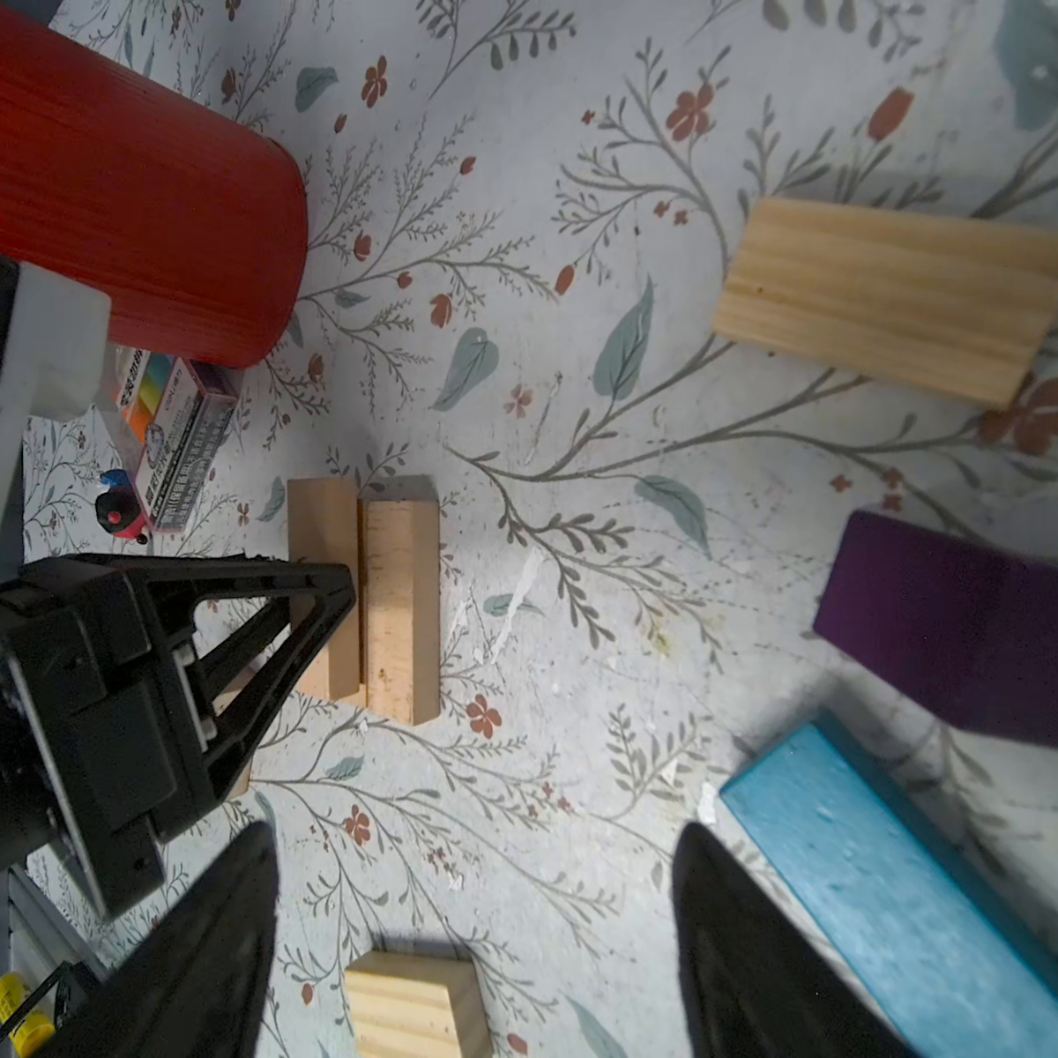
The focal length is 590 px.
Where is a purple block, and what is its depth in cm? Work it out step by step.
Pixel: (1016, 637)
Opposite edges: (987, 735), (1035, 561)
Size in pixels = √((1035 − 987)² + (735 − 561)²) = 180 px
Physical size ≈ 2.9 cm
Depth = focal length × physical size ÷ size in pixels = 590 × 2.9 ÷ 180 = 9.5 cm
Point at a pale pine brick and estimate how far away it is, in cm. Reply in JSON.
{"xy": [897, 298], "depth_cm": 12.1}
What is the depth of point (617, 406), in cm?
17.5
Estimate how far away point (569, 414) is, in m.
0.18
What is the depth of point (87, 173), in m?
0.21
